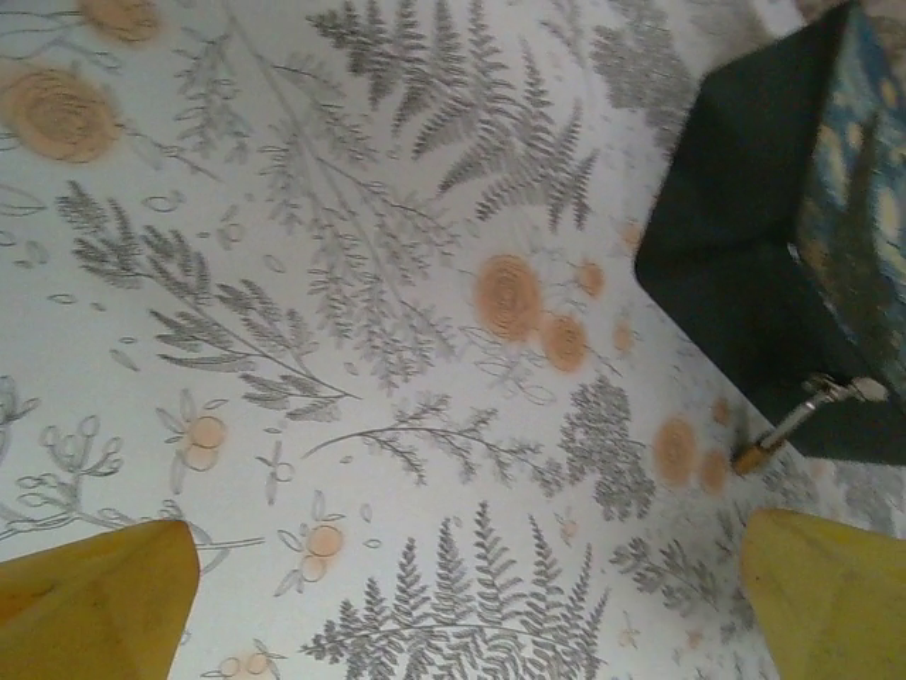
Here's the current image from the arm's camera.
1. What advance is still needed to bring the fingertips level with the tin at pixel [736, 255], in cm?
approx. 18.2cm
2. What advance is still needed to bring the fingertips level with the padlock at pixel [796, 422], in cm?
approx. 19.3cm
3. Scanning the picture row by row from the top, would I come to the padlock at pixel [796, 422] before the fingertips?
yes
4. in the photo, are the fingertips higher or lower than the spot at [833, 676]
higher
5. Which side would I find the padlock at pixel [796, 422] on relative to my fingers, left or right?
right
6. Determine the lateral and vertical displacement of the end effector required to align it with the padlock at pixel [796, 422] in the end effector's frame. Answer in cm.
right 19.2cm, down 10.7cm
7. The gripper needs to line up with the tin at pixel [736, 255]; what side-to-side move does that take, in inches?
right 5.1in
